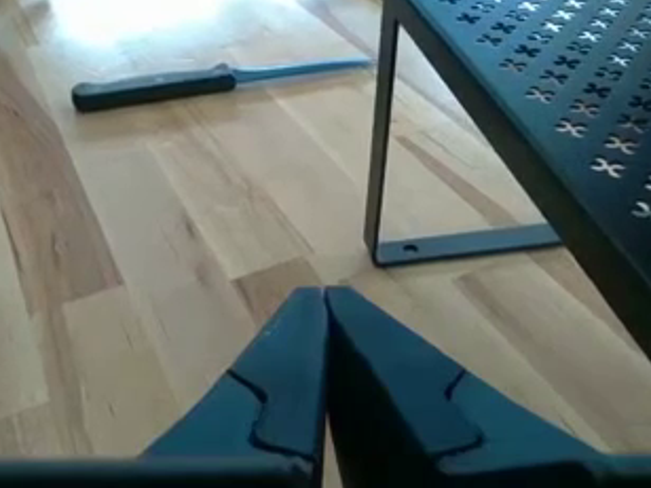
Seen from the camera, the point at 85,258 lies at a depth of 0.322 meters.
In this image, the depth of the point at 129,178 is roughly 0.372 meters.
Looking at the point at 603,104 and the point at 571,347, what sits nearer the lens is the point at 603,104.
Between the point at 163,284 and the point at 540,51, the object deeper in the scene is the point at 163,284.
From the lens, the point at 339,309 is about 0.097 meters away.
The estimated distance from the point at 163,284 to the point at 571,347 is 0.178 meters.
